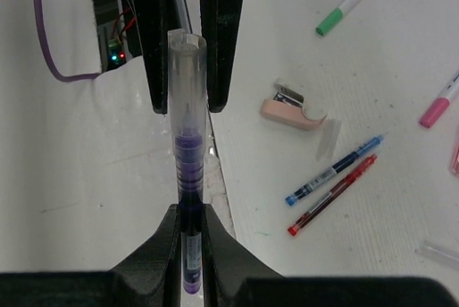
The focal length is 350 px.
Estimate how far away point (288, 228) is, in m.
0.358
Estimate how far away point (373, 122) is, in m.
0.360
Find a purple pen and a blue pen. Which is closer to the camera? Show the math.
Purple pen: pixel (186, 47), depth ~ 9.2 cm
Blue pen: pixel (338, 166), depth ~ 35.4 cm
Comparison: 9.2 < 35.4
Answer: purple pen
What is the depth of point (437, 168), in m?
0.336
